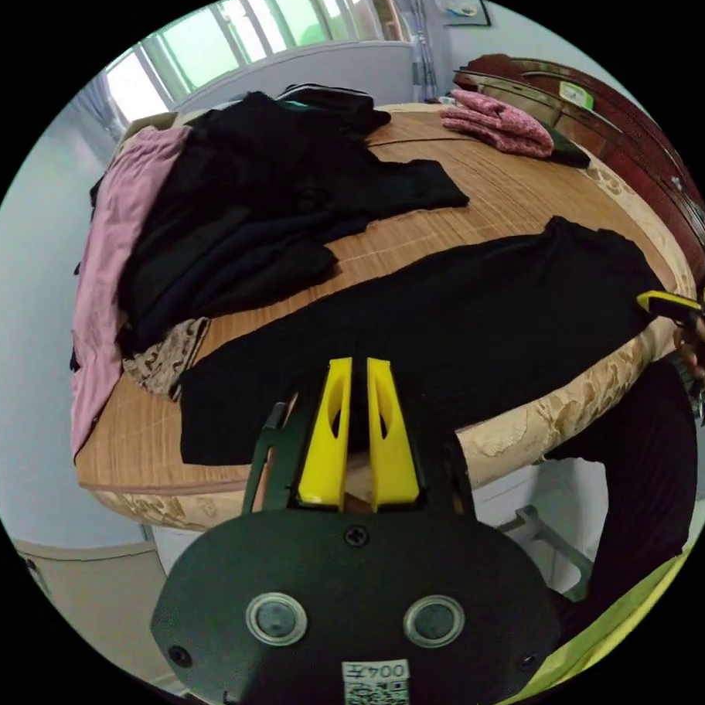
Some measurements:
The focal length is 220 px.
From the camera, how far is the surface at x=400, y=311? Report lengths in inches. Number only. 12.3
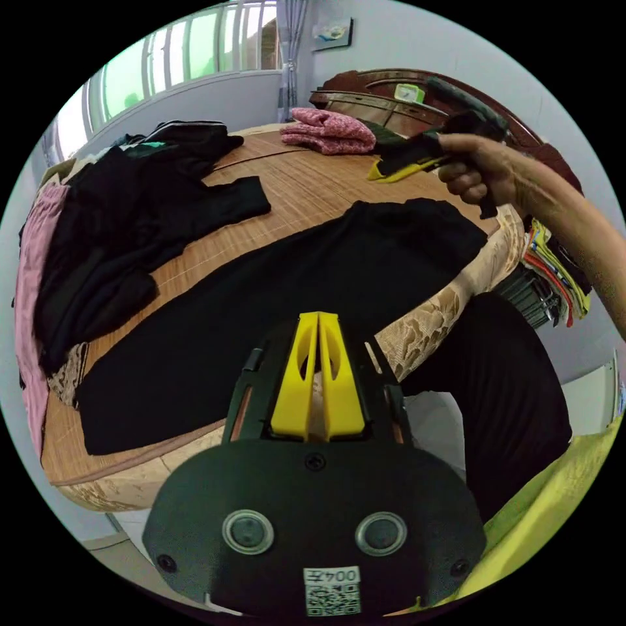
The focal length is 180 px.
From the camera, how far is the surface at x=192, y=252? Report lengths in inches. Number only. 14.7
